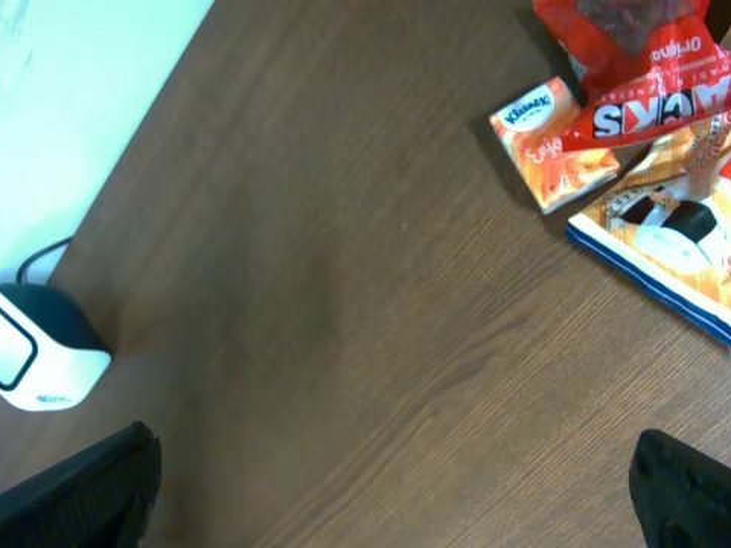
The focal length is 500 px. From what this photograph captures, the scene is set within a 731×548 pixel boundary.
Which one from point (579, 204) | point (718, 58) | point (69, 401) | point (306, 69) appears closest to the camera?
point (718, 58)

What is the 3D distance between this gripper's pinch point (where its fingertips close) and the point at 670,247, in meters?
0.240

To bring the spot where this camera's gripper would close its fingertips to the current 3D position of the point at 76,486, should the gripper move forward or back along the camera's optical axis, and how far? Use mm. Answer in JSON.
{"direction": "back", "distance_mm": 21}

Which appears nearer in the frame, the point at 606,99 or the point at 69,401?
the point at 606,99

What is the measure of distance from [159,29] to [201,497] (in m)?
0.440

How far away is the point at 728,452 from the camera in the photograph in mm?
282

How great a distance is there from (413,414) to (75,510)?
1.046 feet

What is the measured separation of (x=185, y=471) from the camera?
1.564 ft

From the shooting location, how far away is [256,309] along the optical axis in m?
0.447

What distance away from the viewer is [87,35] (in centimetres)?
43.9

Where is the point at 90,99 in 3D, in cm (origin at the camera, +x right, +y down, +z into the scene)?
(-25.9, -16.5, 48.0)

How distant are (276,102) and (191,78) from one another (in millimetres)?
113

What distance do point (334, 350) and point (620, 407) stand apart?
0.215 meters

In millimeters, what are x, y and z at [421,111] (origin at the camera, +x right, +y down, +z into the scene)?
(44, -127, 384)

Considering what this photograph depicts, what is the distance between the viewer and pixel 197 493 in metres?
0.468

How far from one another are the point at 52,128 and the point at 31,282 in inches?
7.72

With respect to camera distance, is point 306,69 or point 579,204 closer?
point 579,204

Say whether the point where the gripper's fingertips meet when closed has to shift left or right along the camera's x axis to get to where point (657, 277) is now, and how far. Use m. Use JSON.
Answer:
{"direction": "right", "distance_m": 0.162}

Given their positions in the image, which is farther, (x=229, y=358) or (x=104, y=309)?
(x=104, y=309)

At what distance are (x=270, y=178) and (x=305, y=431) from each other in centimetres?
22.2

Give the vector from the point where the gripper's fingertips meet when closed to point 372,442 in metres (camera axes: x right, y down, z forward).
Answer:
(0.001, 0.097, 0.294)

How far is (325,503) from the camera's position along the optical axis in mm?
405

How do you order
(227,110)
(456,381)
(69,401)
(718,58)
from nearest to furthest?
(718,58)
(456,381)
(227,110)
(69,401)

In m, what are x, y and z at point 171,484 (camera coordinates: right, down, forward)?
(-0.185, 0.203, 0.484)

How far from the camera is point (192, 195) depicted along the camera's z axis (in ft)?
1.608

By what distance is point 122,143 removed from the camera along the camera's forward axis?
53.5 cm

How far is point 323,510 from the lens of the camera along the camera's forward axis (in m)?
0.406
